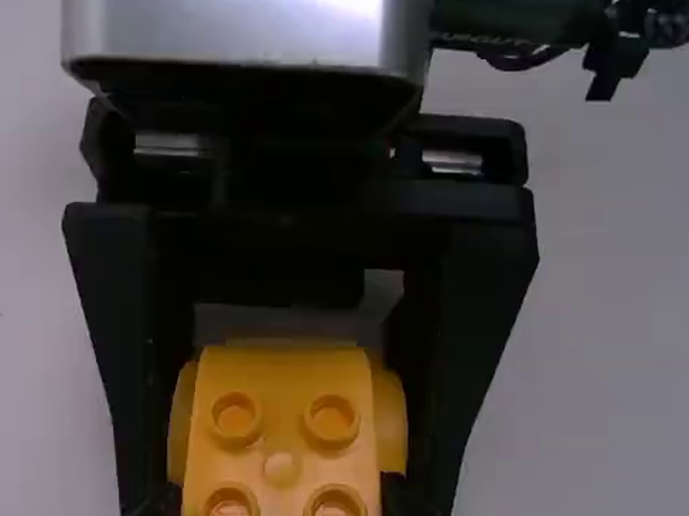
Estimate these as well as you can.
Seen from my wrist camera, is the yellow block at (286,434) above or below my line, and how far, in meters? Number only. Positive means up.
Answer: 0.012
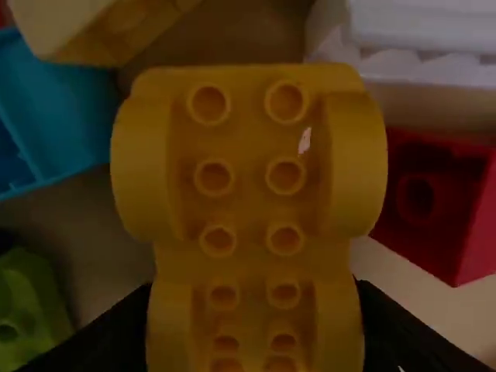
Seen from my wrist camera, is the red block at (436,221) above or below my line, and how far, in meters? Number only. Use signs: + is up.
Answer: 0.034
